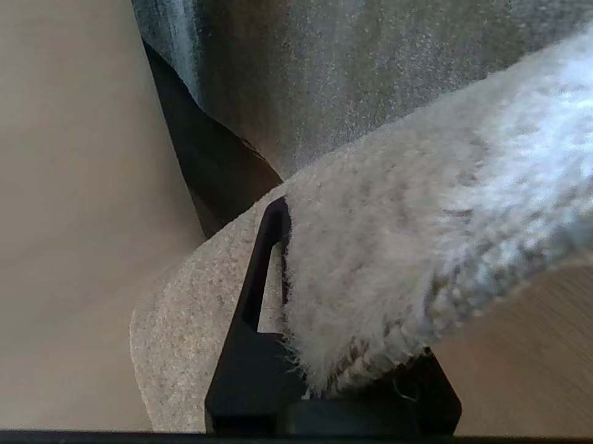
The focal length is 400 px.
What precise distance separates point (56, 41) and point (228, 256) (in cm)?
11.8

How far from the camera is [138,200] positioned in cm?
26.7

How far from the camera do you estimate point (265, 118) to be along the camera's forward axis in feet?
1.397

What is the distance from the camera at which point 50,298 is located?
10.99 inches

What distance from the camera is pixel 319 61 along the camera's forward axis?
1.033 ft

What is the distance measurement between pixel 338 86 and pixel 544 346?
0.793 ft

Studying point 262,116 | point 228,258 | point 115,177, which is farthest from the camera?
point 262,116

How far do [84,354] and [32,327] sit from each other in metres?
0.094

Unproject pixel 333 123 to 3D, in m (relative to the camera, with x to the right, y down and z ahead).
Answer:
(0.031, -0.085, 0.343)

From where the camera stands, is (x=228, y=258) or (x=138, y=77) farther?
(x=138, y=77)

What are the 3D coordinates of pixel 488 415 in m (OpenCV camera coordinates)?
(0.191, 0.193, 0.404)

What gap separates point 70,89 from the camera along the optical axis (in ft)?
0.595

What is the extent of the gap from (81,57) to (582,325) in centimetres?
31.4

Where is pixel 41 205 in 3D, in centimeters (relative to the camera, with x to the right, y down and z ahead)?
(-14.4, -1.0, 21.6)

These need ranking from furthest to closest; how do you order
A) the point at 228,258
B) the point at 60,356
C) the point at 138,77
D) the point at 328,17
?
the point at 60,356
the point at 328,17
the point at 138,77
the point at 228,258

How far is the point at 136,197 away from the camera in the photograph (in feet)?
0.866

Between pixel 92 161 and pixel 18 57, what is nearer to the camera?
pixel 18 57

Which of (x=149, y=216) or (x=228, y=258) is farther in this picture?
(x=149, y=216)

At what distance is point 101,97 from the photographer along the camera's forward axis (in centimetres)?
19.5

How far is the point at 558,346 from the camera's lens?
277mm

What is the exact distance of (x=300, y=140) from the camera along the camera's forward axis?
401mm

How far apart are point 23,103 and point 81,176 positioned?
0.056 metres

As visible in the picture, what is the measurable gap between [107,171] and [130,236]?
71 millimetres
